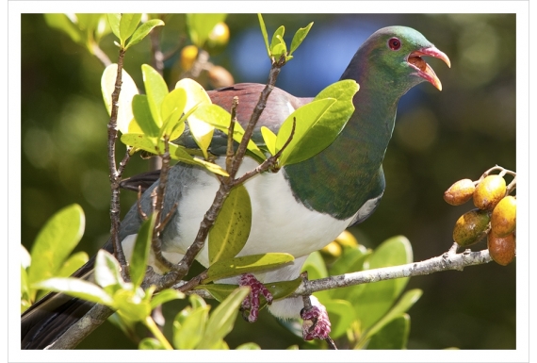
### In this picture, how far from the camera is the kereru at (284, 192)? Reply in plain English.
Close to 81.1 cm.

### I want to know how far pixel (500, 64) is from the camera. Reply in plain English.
106.3 cm, roughly.

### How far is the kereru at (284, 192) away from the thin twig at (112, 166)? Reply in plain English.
The distance is about 15.9 cm.

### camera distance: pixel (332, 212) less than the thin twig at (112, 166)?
No.

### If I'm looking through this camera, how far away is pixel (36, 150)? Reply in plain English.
Somewhere near 105.1 cm.

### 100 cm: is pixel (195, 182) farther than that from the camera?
No.

